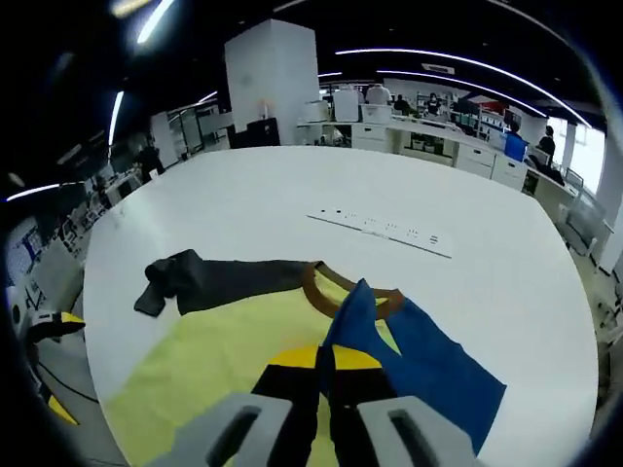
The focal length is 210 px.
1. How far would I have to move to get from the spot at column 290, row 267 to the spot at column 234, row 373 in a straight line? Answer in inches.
around 6.8 inches
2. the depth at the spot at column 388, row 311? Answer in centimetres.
around 23.2 centimetres
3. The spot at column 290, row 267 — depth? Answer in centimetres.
around 30.7 centimetres
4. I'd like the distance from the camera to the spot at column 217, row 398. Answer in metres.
around 0.159 metres
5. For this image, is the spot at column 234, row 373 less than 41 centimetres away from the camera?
yes
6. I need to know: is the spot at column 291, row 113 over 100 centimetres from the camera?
yes
